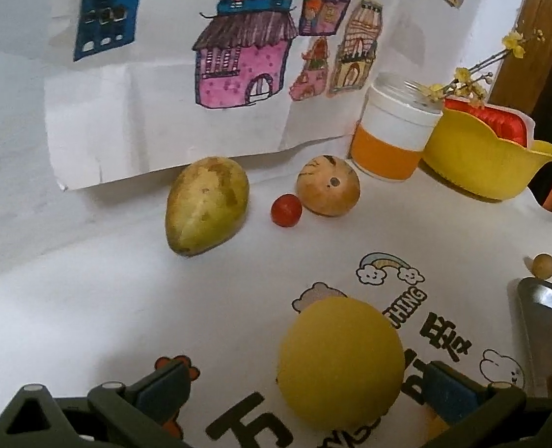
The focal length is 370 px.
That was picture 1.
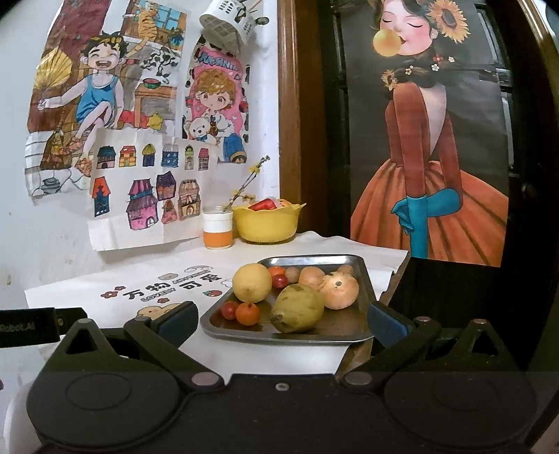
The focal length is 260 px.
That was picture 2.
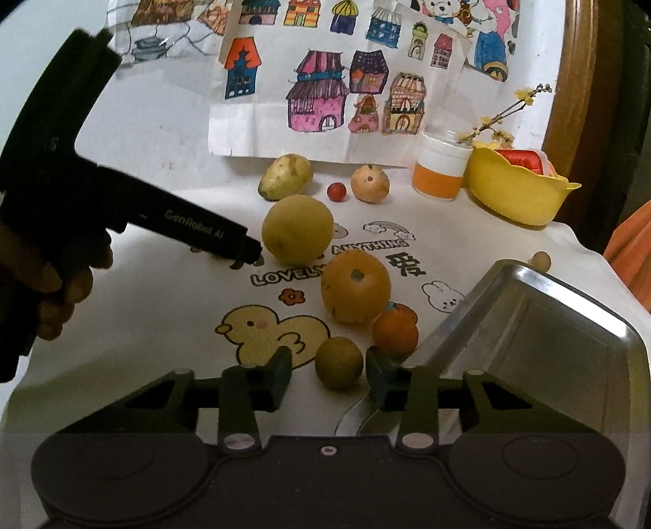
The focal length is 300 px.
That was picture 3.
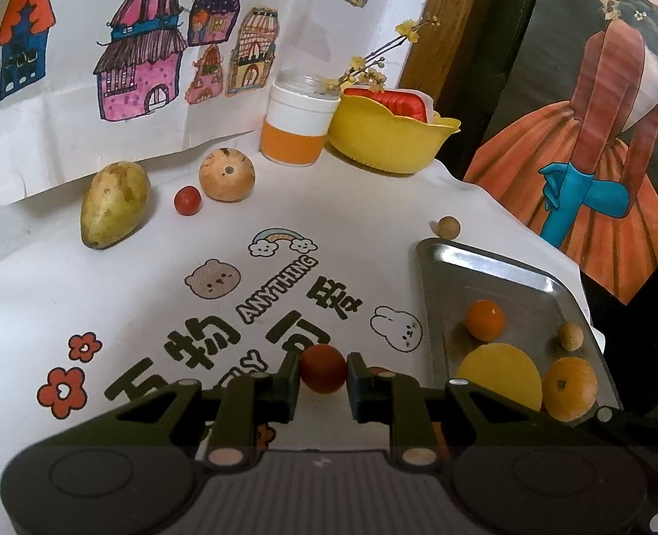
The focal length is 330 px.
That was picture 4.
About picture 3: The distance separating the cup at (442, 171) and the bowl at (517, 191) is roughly 0.122 meters.
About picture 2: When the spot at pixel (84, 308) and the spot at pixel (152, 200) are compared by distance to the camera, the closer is the spot at pixel (84, 308).
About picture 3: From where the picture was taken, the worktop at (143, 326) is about 0.177 meters away.
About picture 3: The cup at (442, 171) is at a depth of 0.413 meters.
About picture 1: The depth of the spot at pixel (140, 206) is 0.246 meters.
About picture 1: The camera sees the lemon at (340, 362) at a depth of 0.133 meters.
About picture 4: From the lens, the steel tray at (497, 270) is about 0.321 meters away.
